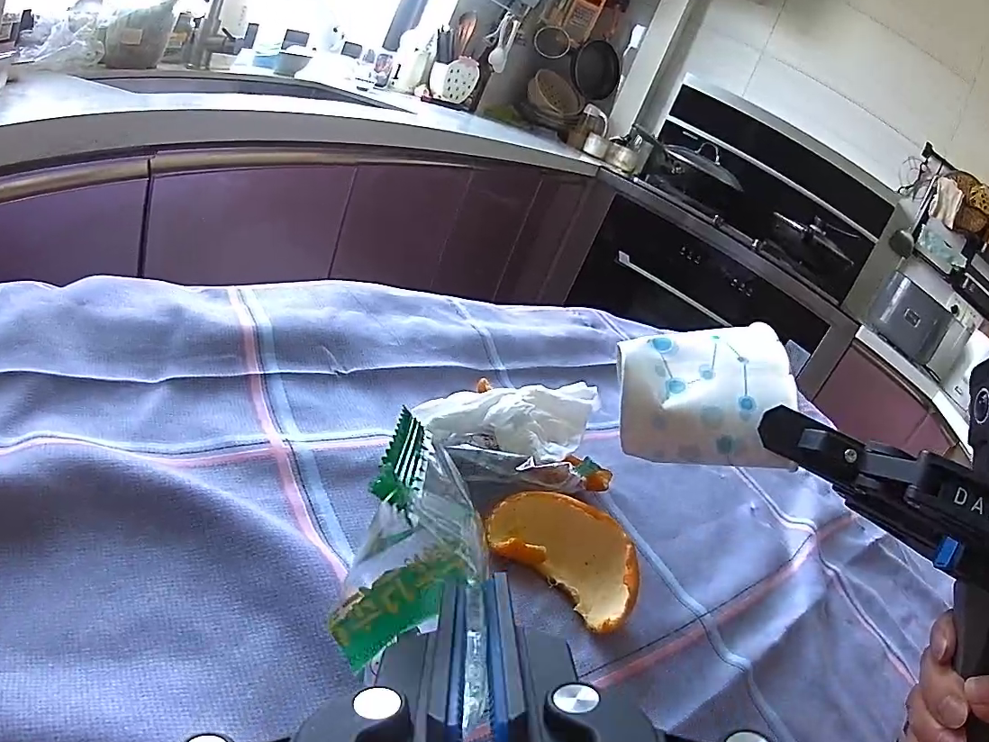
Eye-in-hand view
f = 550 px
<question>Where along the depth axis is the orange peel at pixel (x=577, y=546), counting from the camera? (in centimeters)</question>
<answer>24.7 cm</answer>
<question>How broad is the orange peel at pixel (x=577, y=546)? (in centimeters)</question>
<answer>4.0 cm</answer>
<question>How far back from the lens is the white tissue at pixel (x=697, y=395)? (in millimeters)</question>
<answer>217 mm</answer>
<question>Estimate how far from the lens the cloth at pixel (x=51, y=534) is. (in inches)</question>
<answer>6.4 in</answer>
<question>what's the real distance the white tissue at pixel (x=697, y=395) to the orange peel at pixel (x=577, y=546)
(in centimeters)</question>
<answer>8.6 cm</answer>
